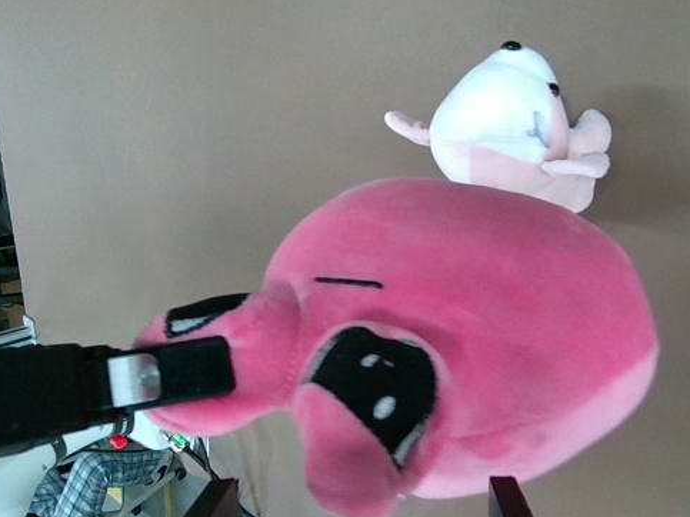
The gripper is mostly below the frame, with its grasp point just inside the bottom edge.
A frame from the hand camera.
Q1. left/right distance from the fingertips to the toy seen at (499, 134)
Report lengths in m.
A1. For the toy seen at (499, 134): 0.084 m to the right.

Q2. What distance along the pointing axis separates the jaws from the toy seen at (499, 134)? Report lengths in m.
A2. 0.243 m from the fingertips.

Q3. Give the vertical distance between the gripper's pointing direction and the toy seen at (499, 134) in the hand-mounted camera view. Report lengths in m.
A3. Offset is 0.146 m up.

